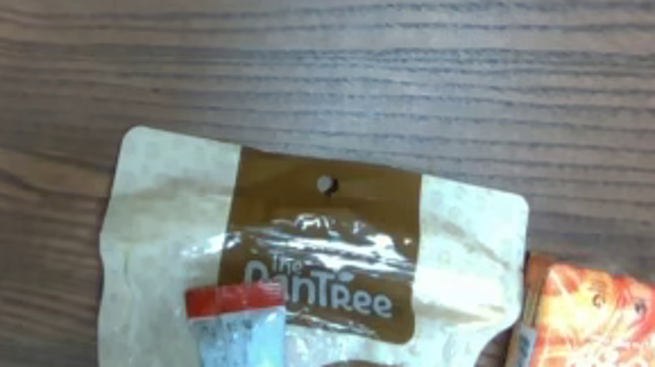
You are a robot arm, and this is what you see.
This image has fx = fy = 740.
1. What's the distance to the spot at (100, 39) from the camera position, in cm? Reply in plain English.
I'd say 26.3 centimetres.
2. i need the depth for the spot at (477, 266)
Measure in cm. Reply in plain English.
27.8 centimetres or so.
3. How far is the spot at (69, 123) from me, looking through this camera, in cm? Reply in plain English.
Roughly 26.4 centimetres from the viewpoint.
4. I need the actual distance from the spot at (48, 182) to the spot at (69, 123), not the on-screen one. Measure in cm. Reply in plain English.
Around 2.3 centimetres, point to point.
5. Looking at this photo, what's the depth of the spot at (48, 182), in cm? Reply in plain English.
26.5 centimetres from the camera.
